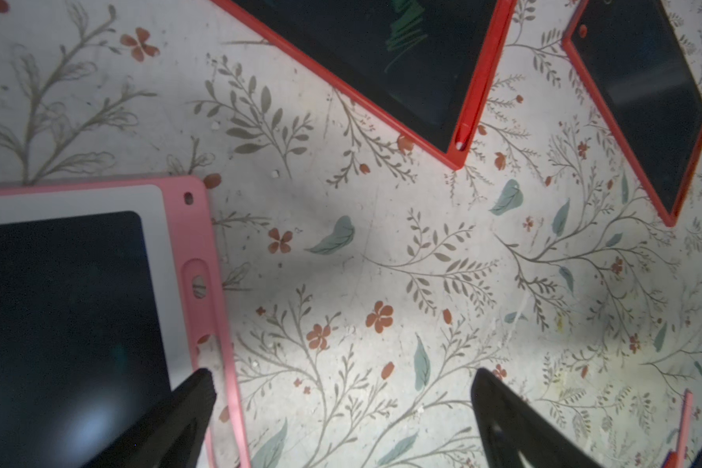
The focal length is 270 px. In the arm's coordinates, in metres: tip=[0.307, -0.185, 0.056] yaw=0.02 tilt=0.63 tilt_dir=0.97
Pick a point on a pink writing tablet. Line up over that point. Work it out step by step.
Pink writing tablet: pixel (65, 303)
Going straight down, the gripper lands at: (310, 341)
Offset right in the image ≈ -0.092 m
Offset up in the image ≈ 0.027 m
Image right, in the arm's axes = (cos(yaw), sin(yaw)) = (cos(0.02), sin(0.02)) = (1.000, 0.020)
Image up, in the arm's axes = (-sin(yaw), cos(yaw)) = (-0.020, 1.000)
Move = offset right × image right + offset up × image up = -0.092 × (1.000, 0.020) + 0.027 × (-0.020, 1.000) = (-0.093, 0.025) m
Goal = tip + move = (0.307, -0.185) + (-0.093, 0.025) = (0.214, -0.160) m
Length of the move = √((-0.093)² + 0.025²) = 0.096 m
Lined up already (within 0.02 m)? 0.096 ≥ 0.02, so no
